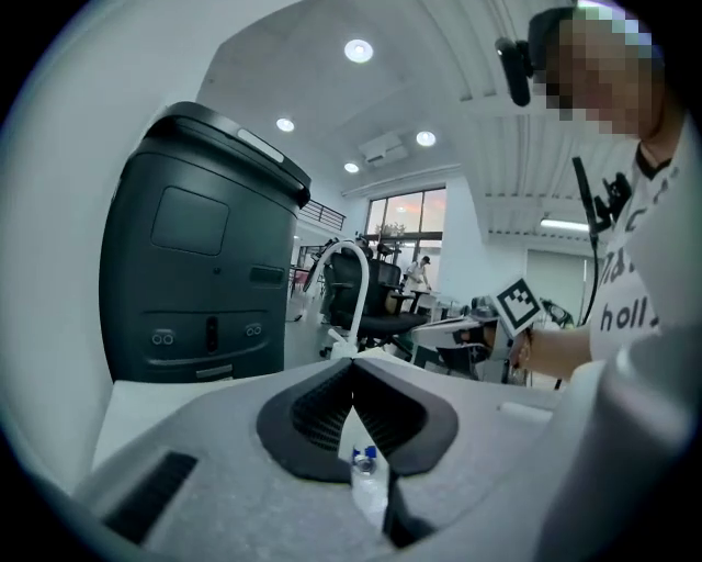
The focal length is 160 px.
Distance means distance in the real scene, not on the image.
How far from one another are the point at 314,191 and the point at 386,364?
694.9 centimetres

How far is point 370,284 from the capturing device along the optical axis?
1610 millimetres

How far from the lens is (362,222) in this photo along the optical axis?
286.32 inches

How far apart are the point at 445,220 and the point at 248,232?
17.849 ft

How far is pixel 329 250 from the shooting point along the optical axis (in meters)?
0.47

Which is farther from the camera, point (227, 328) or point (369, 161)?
point (369, 161)

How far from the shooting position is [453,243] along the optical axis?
430.8 centimetres

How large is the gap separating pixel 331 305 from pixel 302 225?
18.106ft

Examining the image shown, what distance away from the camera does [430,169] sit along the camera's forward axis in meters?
4.67

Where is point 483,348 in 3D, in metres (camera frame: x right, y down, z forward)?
(0.172, 0.095, 0.173)

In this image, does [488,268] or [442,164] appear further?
[442,164]

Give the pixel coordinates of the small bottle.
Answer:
(369,483)

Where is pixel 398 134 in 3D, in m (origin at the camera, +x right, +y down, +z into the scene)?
(1.372, -4.186, 3.880)

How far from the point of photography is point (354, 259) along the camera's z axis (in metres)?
1.66

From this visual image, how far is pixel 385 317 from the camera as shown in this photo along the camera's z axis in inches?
49.86

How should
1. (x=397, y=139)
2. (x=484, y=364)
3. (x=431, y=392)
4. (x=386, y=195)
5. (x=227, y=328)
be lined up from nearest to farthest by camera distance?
(x=431, y=392), (x=484, y=364), (x=227, y=328), (x=397, y=139), (x=386, y=195)

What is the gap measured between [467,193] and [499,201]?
7.397ft

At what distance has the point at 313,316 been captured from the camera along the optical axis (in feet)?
8.63
